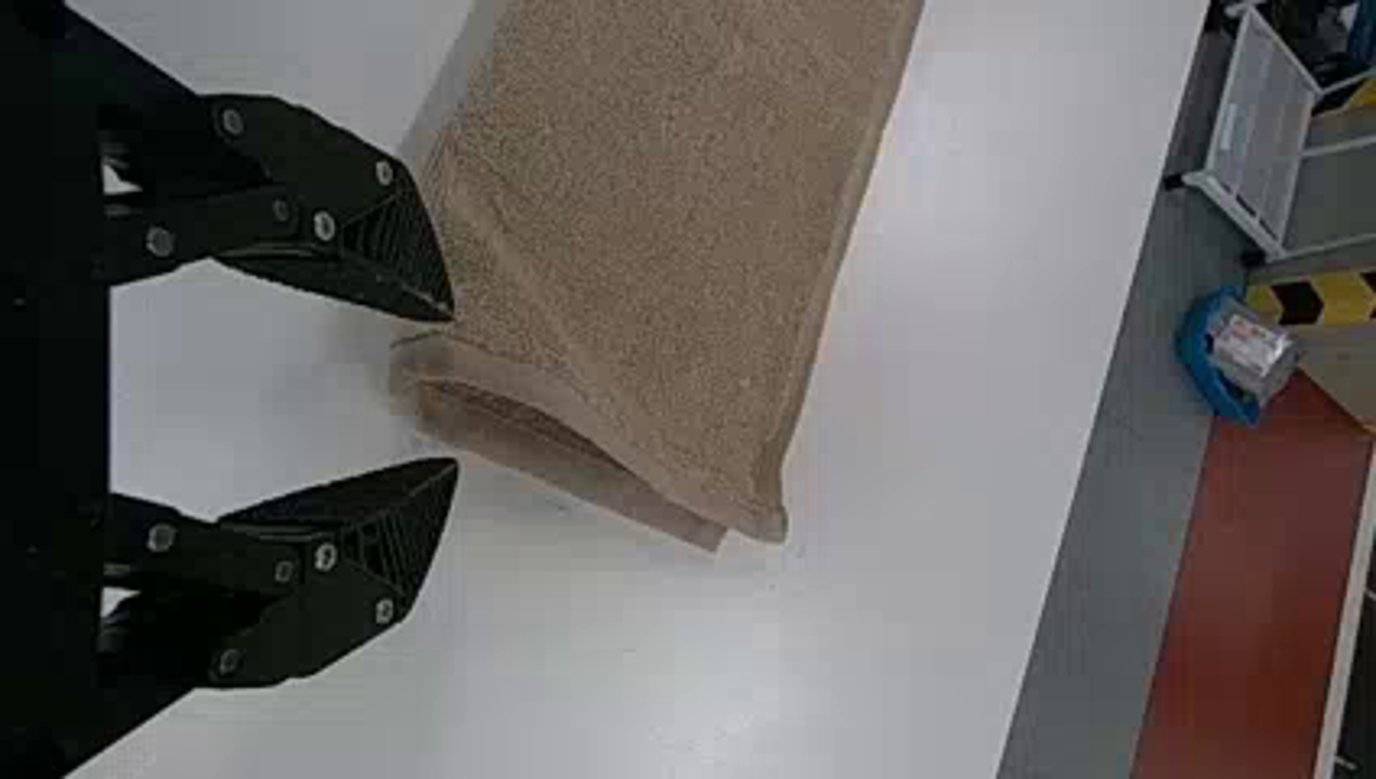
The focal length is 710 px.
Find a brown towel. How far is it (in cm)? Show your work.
Pixel: (647, 170)
Edges: (422, 173), (831, 278)
Span in pixels = sqrt((831 - 422)**2 + (278 - 173)**2) = 422 px
Actual span ~ 17.1 cm
Depth = focal length * actual span / span in pixels = 710 * 17.1 / 422 = 28.8 cm
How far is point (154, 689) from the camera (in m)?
0.10
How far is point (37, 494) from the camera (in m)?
0.10
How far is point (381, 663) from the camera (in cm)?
23.3
